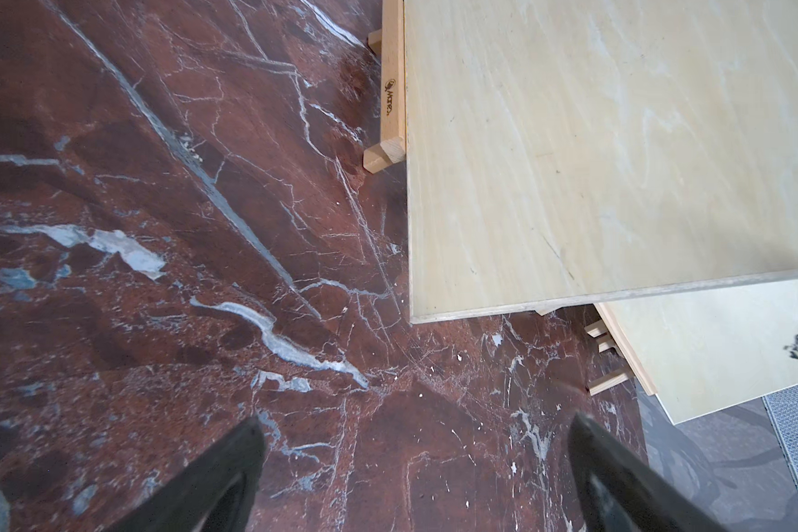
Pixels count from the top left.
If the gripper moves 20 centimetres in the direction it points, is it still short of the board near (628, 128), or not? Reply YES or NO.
NO
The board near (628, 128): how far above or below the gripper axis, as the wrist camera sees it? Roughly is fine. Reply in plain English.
According to the wrist camera, the board near (628, 128) sits relative to the claw's center line at 7 centimetres up.
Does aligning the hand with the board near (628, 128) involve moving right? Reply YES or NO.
YES
